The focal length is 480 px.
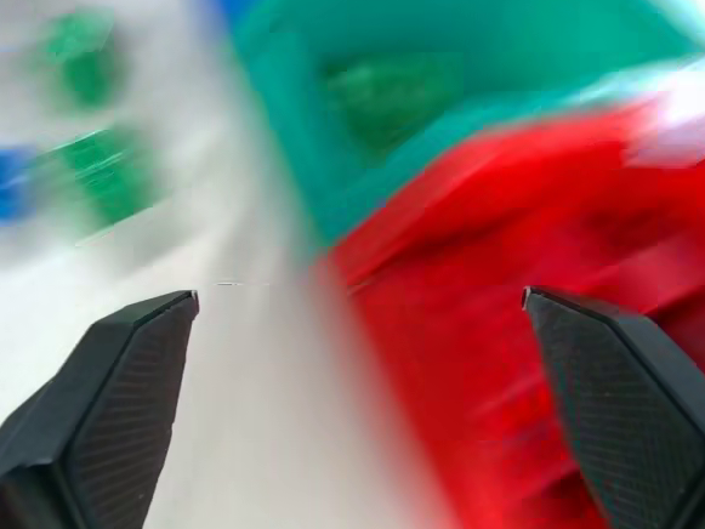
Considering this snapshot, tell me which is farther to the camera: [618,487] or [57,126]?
[57,126]

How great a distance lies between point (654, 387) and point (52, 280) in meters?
0.202

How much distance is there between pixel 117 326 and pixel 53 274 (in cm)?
14.4

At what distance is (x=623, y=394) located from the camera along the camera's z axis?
70 mm

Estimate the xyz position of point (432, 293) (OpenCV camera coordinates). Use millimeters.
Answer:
(28, 10, 169)

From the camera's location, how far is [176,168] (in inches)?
8.75

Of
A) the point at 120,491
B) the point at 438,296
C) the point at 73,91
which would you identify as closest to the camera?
the point at 120,491

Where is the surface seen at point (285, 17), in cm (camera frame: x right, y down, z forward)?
(-2.9, -10.8, 20.8)

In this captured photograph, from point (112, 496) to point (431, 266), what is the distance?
127 mm

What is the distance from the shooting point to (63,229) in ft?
0.649

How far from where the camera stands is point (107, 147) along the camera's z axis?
0.203 meters

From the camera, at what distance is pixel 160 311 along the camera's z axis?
0.082 meters

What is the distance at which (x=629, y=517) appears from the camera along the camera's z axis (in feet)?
0.228

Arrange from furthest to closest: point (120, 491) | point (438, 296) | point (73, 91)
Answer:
point (73, 91)
point (438, 296)
point (120, 491)

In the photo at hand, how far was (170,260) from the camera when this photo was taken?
0.199m

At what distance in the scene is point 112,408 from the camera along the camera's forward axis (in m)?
0.062

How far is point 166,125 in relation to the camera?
23.4 cm

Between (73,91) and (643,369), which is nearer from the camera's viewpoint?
(643,369)

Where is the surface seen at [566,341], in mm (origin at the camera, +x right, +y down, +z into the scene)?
(39, 14, 87)

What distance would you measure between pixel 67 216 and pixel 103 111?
65 mm
